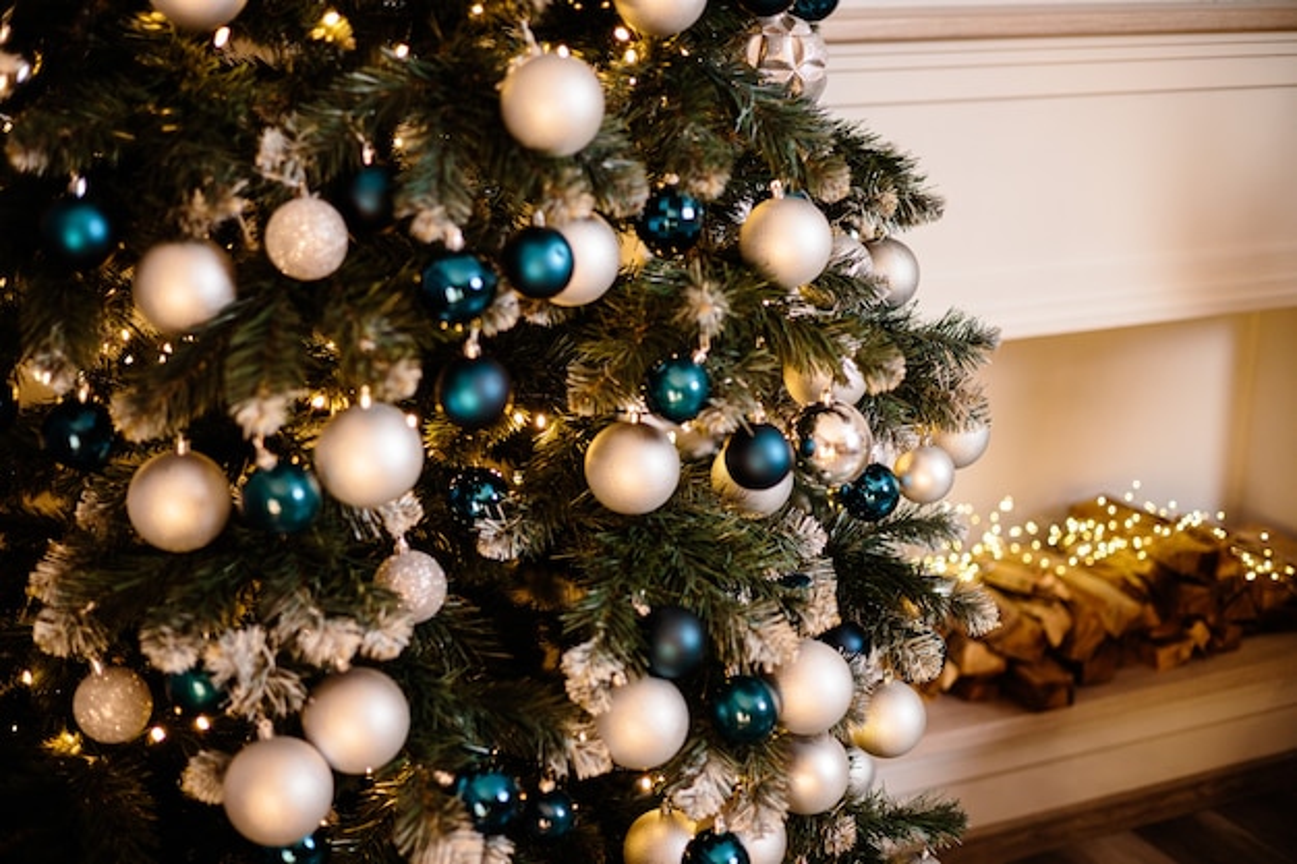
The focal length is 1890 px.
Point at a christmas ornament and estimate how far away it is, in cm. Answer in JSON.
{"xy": [278, 790], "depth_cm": 140.0}
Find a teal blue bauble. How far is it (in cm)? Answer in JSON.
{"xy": [280, 498], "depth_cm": 140.4}
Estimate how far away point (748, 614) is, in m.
1.557
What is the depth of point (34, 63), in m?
1.454
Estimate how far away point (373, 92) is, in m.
1.425
